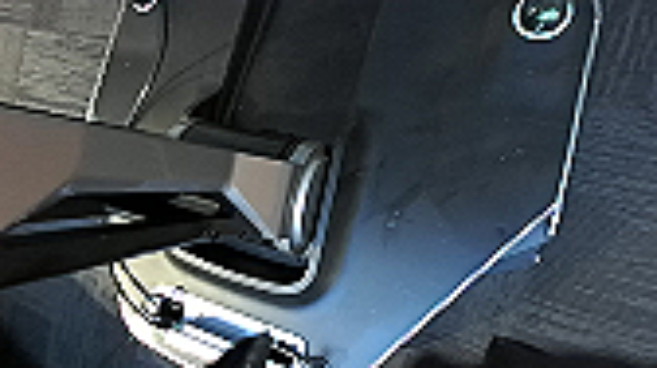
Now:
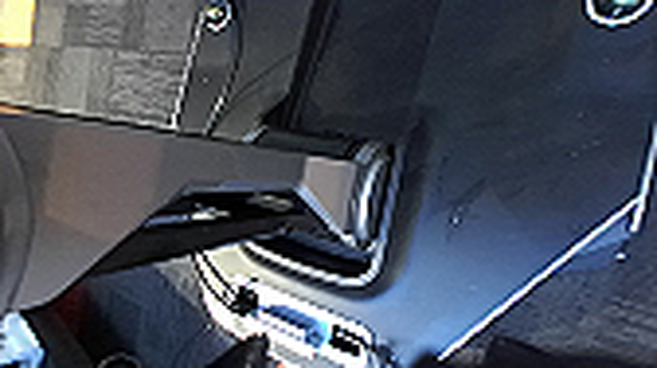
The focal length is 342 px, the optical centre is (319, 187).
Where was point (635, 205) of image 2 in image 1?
[553, 210]
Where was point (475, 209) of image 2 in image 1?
[410, 213]
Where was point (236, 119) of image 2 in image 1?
[162, 111]
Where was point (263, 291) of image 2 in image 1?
[189, 300]
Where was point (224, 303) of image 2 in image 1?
[142, 315]
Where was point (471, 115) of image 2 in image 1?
[407, 118]
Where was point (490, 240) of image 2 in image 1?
[424, 244]
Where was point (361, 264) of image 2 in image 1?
[297, 269]
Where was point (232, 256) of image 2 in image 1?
[155, 264]
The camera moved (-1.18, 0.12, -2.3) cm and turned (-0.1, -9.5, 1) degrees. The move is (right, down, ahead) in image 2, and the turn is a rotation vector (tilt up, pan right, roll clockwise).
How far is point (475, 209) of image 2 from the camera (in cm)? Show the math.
Same point in image 1: (410, 213)
Lens distortion: small
Without the rotation = (410, 213) rotated by (0.1, 9.5, -1) degrees = (475, 212)
Disparity in y = 212 - 209 = 3 px, too small to triangulate
Depth by eye ≈ 37.8 cm
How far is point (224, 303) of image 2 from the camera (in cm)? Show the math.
Same point in image 1: (142, 315)
Lens distortion: small
Without the rotation = (142, 315) rotated by (0.1, 9.5, -1) degrees = (211, 308)
Disparity in x = 211 - 224 = -13 px
Pixels from centre = 211 - 319 = -108 px
Depth = (focal length * move right - pixels from centre * move ahead) / disparity = (342 * (-1.18) - (-108) * (-2.3)) / (-13) = (-403.56 - 248.4) / (-13) = -651.96 / (-13) = 50.2 cm
